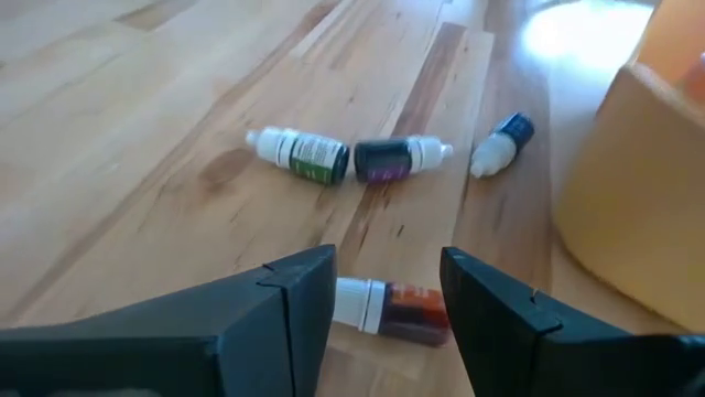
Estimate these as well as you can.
the red bottle at <393, 307> left-right offset (centimetres; use signs: + is right): 0.1
vertical aim offset for the red bottle at <393, 307>, gripper frame (centimetres; count up as positive): -1.9
